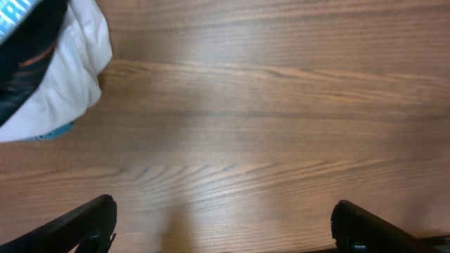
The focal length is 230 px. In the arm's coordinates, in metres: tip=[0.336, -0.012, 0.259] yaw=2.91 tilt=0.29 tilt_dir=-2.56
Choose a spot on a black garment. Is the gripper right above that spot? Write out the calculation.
Black garment: at (27, 48)
Going straight down, the gripper lands at: (190, 106)
Gap right in the picture ~ -0.154 m
Gap up in the picture ~ 0.074 m
Picture right, in the arm's axes = (cos(yaw), sin(yaw)) = (cos(2.91), sin(2.91)) = (-0.973, 0.230)
Picture up, in the arm's axes = (-sin(yaw), cos(yaw)) = (-0.230, -0.973)
Move = gap right * picture right + gap up * picture up = -0.154 * (-0.973, 0.230) + 0.074 * (-0.230, -0.973) = (0.133, -0.107) m
New position = tip + move = (0.336, -0.012) + (0.133, -0.107) = (0.469, -0.119) m
Distance to move = sqrt(0.133**2 + (-0.107)**2) = 0.171 m
Lined up (within 0.02 m)? 0.171 >= 0.02, so no
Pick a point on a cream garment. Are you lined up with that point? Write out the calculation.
Cream garment: at (67, 92)
Going straight down, the gripper lands at: (190, 106)
Gap right in the picture ~ -0.143 m
Gap up in the picture ~ 0.029 m
Picture right, in the arm's axes = (cos(yaw), sin(yaw)) = (cos(2.91), sin(2.91)) = (-0.973, 0.230)
Picture up, in the arm's axes = (-sin(yaw), cos(yaw)) = (-0.230, -0.973)
Move = gap right * picture right + gap up * picture up = -0.143 * (-0.973, 0.230) + 0.029 * (-0.230, -0.973) = (0.132, -0.061) m
New position = tip + move = (0.336, -0.012) + (0.132, -0.061) = (0.468, -0.073) m
Distance to move = sqrt(0.132**2 + (-0.061)**2) = 0.145 m
Lined up (within 0.02 m)? 0.145 >= 0.02, so no
